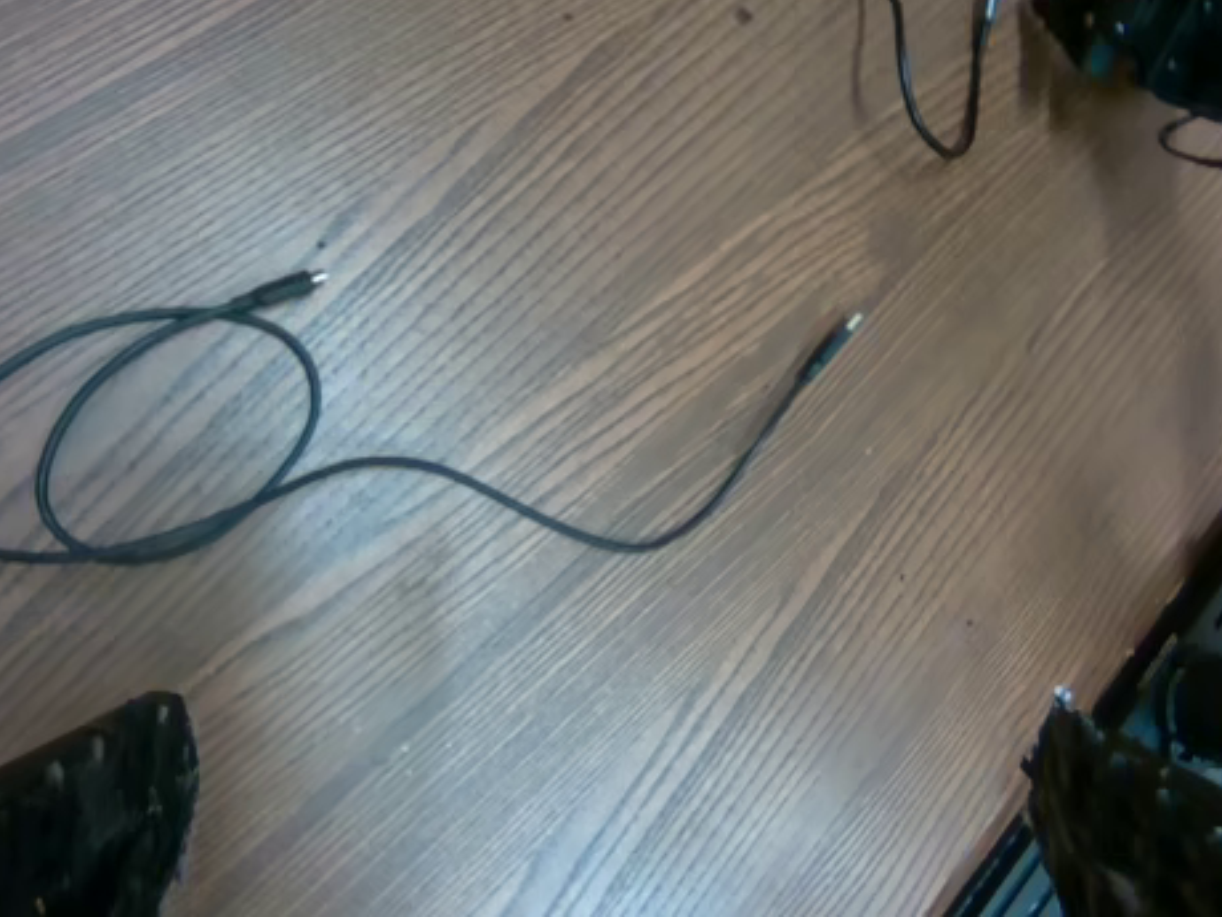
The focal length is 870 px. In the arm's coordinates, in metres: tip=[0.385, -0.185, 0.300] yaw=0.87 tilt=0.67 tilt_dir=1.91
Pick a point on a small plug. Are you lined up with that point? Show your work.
Small plug: pixel (840, 333)
Spot straight below the gripper: (364, 584)
Offset right in the image ≈ 0.249 m
Offset up in the image ≈ 0.136 m
Image right, in the arm's axes = (cos(yaw), sin(yaw)) = (cos(0.87), sin(0.87)) = (0.645, 0.764)
Image up, in the arm's axes = (-sin(yaw), cos(yaw)) = (-0.764, 0.645)
Move = offset right * image right + offset up * image up = 0.249 * (0.645, 0.764) + 0.136 * (-0.764, 0.645) = (0.057, 0.278) m
New position = tip + move = (0.385, -0.185) + (0.057, 0.278) = (0.442, 0.093) m
Distance to move = sqrt(0.057^2 + 0.278^2) = 0.284 m
Lined up (within 0.02 m)? 0.284 >= 0.02, so no
